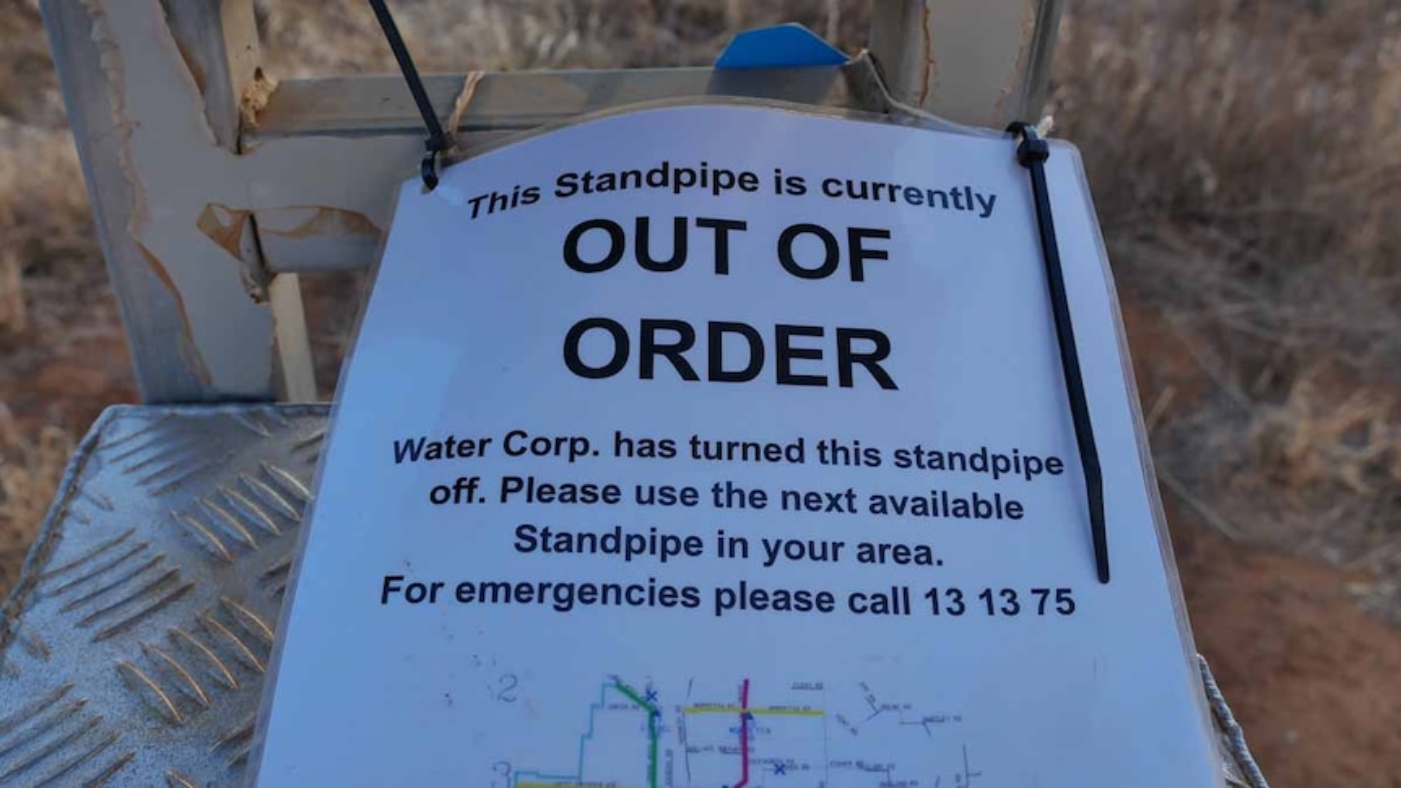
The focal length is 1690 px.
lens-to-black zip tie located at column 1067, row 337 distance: 45.3 cm
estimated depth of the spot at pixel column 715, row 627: 41.8 cm
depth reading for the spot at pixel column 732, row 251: 46.0 cm
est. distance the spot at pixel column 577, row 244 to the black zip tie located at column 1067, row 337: 13.4 cm
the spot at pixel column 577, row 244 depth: 46.0 cm
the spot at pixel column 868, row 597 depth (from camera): 42.2 cm
